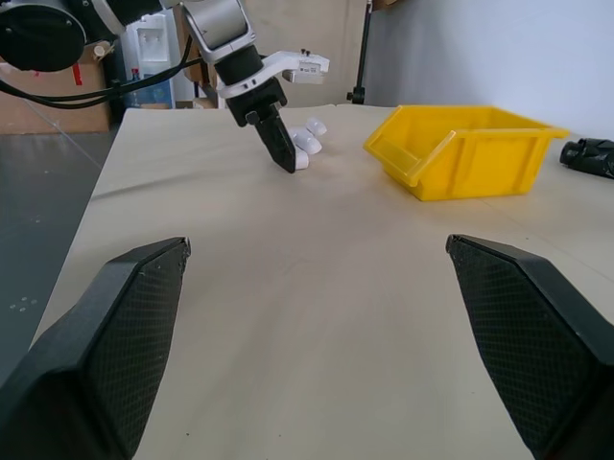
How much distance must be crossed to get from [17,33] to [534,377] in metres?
0.39

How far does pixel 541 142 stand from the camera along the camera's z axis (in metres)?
0.40

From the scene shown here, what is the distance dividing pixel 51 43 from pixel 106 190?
13.6 cm

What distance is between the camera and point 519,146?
403 millimetres

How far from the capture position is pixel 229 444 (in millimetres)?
163

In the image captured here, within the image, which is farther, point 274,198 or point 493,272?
point 274,198

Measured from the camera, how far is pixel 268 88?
397 millimetres

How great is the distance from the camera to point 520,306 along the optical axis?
7.1 cm

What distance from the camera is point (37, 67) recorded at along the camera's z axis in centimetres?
31.4

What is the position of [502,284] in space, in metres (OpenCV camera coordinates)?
(0.042, 0.011, 0.078)

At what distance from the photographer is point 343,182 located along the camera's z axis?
0.44 metres

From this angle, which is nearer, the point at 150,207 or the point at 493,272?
the point at 493,272

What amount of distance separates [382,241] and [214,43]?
9.44 inches

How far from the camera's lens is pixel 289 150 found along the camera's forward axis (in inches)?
17.01

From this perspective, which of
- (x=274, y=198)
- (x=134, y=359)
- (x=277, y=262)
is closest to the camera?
(x=134, y=359)

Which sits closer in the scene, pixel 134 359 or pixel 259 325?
pixel 134 359

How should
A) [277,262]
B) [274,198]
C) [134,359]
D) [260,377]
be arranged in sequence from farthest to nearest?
[274,198] → [277,262] → [260,377] → [134,359]

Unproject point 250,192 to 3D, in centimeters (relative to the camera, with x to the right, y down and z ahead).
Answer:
(-5.3, -3.9, 40.1)

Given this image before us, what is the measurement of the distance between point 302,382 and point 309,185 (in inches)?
10.36

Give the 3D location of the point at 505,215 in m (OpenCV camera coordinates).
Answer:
(0.213, -0.015, 0.394)

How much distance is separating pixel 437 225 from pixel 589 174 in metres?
0.33

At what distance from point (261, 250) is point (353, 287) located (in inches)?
3.17

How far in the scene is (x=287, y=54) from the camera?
40.3cm
